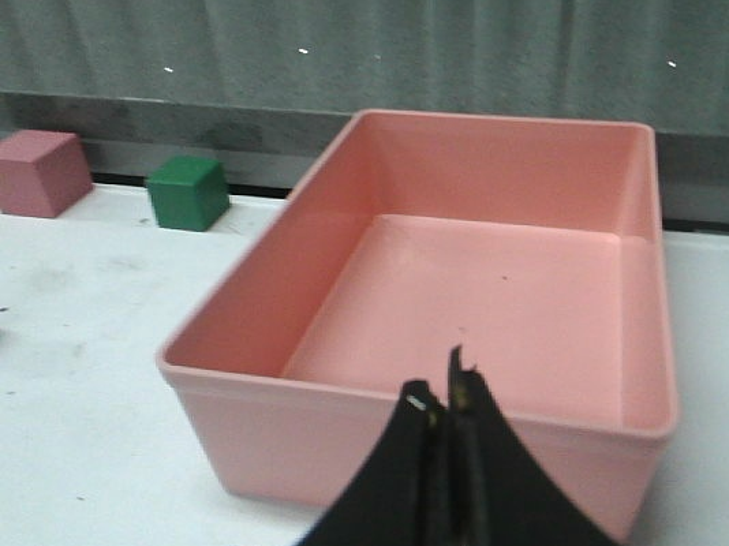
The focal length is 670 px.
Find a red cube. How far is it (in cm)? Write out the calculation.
Location: (44, 165)
Edge pixels: (46, 131), (46, 216)
Apparent size = 216 - 131 = 85 px
Real size ≈ 8.1 cm
Distance = focal length · real size / apparent size = 670 · 8.1 / 85 = 63.8 cm
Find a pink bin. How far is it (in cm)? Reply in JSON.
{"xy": [501, 236], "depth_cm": 57.8}
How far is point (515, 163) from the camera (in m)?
0.56
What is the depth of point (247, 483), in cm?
36.7
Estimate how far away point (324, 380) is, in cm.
44.4
